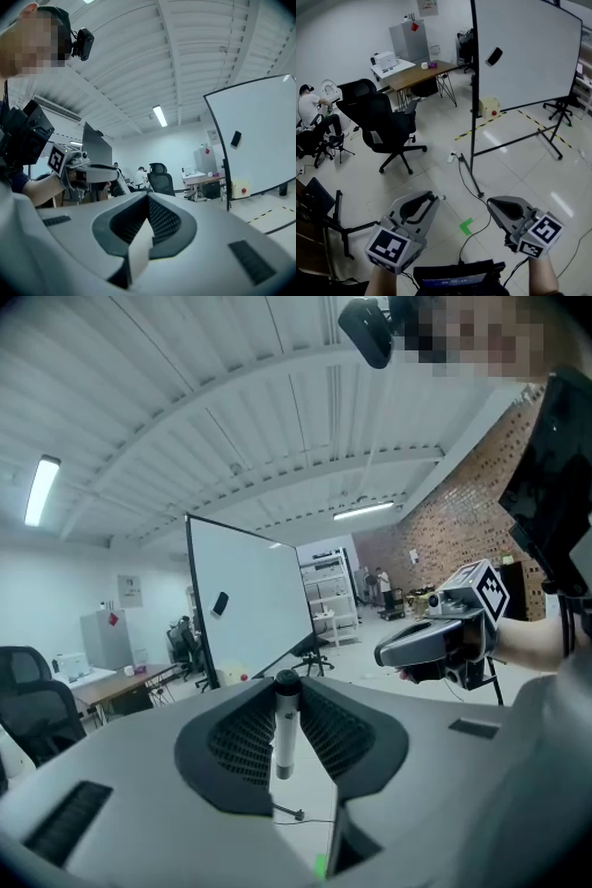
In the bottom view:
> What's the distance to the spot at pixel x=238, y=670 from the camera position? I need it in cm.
Approximately 70.8 centimetres.
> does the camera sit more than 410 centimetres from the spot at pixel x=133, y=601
No.
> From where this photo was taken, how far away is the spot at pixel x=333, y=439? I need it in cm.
I'd say 167.8 centimetres.
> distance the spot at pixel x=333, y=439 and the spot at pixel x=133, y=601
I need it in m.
I'd say 4.068 metres.
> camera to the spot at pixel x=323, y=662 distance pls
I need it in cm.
I'd estimate 264.9 centimetres.
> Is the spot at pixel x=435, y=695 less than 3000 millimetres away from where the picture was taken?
Yes.
